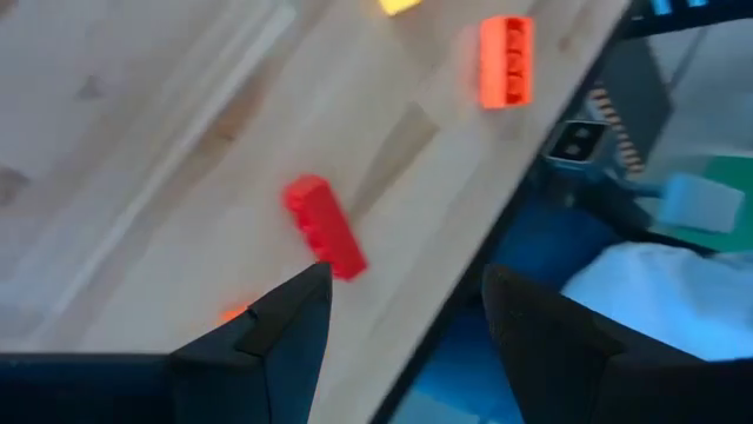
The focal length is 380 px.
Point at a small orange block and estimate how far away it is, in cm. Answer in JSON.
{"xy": [506, 42], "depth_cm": 28.0}
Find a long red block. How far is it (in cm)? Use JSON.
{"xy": [312, 205], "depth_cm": 22.4}
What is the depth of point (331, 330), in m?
0.278
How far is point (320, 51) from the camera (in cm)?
23.3
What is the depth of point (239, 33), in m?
0.209
